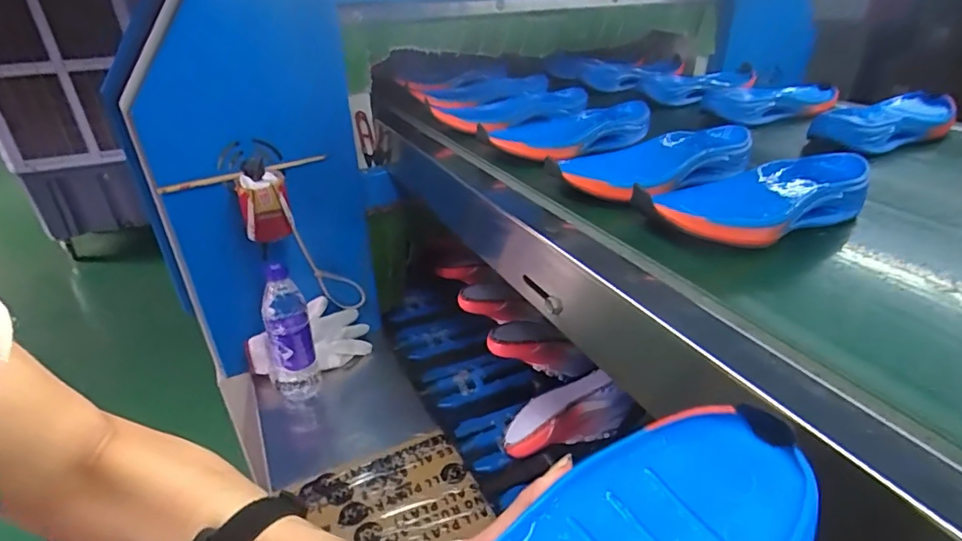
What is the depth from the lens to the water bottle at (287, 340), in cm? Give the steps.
Edges: (273, 262), (301, 401)
True size across the line of sight ~ 22.0 cm
Size in pixels = sqrt((301 - 273)**2 + (401 - 262)**2) = 142 px
Focal length ~ 520 px
Distance from the camera = focal length * true size / size in pixels = 520 * 22.0 / 142 = 80.6 cm
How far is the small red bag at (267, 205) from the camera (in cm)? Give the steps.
Edges: (268, 168), (282, 239)
True size across the line of sight ~ 10.6 cm
Size in pixels = sqrt((282 - 268)**2 + (239 - 168)**2) = 72 px
Distance from the camera = focal length * true size / size in pixels = 520 * 10.6 / 72 = 76.6 cm
